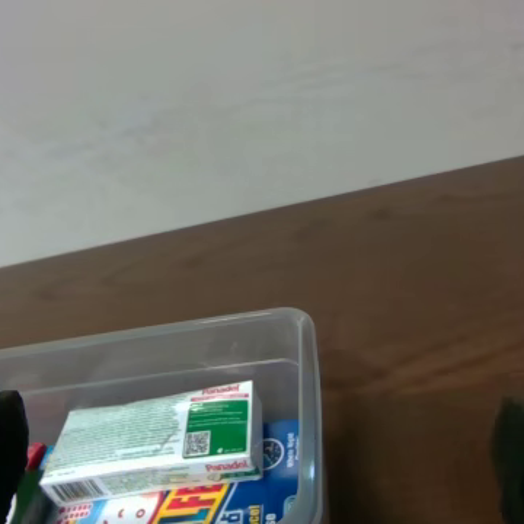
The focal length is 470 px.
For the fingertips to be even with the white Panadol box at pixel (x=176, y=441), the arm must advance 11.4 centimeters.
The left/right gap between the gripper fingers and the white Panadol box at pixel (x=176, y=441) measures 4.3 centimeters to the left.
